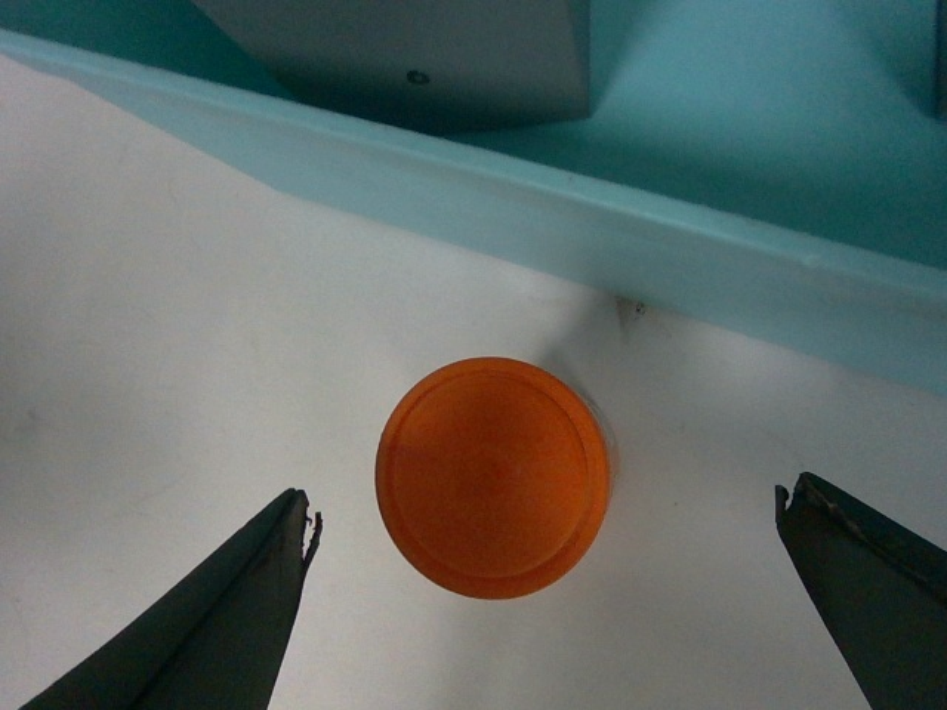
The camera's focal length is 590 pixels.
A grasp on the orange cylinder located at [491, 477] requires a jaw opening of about 1.8 inches.
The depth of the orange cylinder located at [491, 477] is 4.4 inches.
